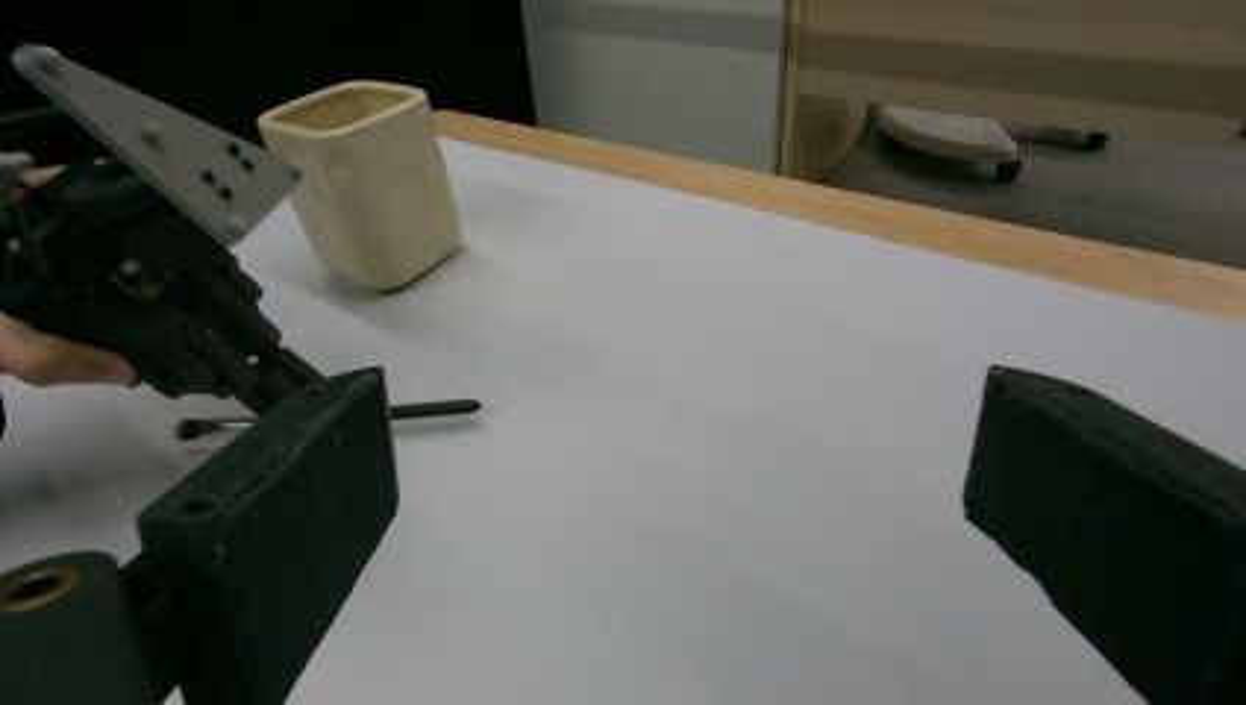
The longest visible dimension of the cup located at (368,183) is 13.3 cm.
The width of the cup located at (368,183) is 9.4 cm.
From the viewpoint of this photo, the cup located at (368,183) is 36.1 cm away.
